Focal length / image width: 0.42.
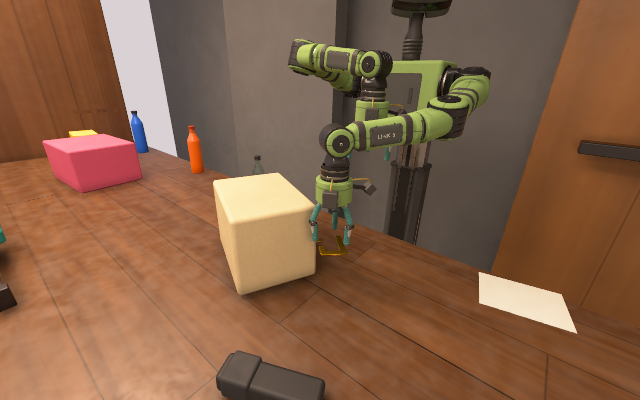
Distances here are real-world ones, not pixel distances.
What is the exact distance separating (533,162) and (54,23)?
251.0 cm

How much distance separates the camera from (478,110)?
131.2 centimetres

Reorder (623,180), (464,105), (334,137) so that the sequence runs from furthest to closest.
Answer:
(623,180)
(464,105)
(334,137)

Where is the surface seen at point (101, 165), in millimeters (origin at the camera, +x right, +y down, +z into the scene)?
(-946, -149, 1212)

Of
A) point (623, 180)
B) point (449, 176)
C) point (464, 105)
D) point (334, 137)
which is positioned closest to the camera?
point (334, 137)

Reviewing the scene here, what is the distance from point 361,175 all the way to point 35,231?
5.020ft

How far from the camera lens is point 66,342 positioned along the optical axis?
53.1 cm

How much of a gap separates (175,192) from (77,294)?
632 millimetres

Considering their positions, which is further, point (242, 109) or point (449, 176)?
point (242, 109)

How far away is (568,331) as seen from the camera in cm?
58.3

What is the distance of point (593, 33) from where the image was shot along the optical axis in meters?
0.897

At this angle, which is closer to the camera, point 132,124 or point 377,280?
point 377,280

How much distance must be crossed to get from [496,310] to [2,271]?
1214 millimetres

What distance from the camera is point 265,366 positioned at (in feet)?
1.493

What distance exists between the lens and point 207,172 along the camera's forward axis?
1486 millimetres

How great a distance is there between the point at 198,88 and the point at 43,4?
1.252 meters

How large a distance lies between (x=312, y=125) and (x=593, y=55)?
4.038ft

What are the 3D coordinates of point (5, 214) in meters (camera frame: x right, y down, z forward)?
(-1.122, 0.052, 0.998)

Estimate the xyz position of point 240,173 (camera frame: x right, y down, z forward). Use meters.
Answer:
(-0.668, -0.223, 2.351)

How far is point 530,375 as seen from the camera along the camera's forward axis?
49.3cm

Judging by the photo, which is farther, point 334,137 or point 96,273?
point 96,273

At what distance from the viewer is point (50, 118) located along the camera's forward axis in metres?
1.653

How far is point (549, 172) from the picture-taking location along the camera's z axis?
1.071 meters
